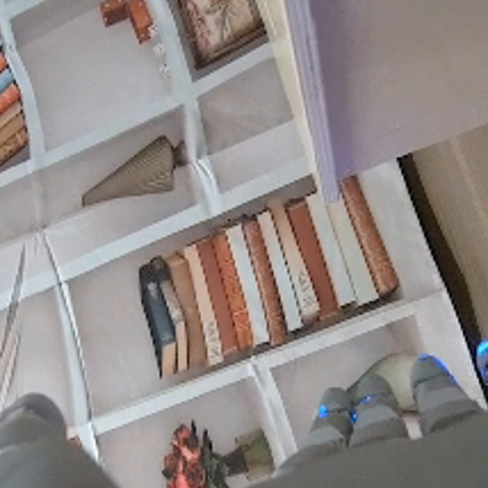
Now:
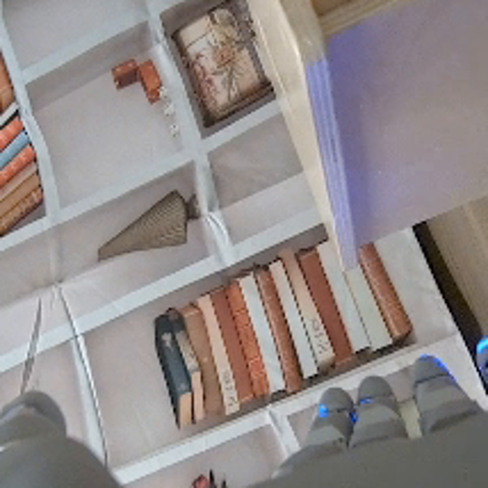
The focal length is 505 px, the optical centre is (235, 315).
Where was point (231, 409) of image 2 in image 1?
[214, 360]
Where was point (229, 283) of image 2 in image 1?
[215, 233]
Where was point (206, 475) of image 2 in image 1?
[187, 425]
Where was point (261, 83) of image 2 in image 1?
[255, 24]
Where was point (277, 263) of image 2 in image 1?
[265, 213]
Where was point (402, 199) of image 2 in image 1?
[385, 127]
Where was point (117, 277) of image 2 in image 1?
[101, 223]
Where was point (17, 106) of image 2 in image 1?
[1, 41]
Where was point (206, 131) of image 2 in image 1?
[197, 73]
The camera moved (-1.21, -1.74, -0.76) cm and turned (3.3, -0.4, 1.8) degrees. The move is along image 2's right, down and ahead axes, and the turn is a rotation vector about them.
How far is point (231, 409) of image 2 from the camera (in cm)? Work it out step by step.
Same point in image 1: (214, 360)
Lens distortion: small, but non-square pixels can throw off triangulation
Depth by eye ≈ 51.9 cm
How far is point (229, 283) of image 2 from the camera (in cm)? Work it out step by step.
Same point in image 1: (215, 233)
Lens distortion: small, but non-square pixels can throw off triangulation
Depth by eye ≈ 55.9 cm
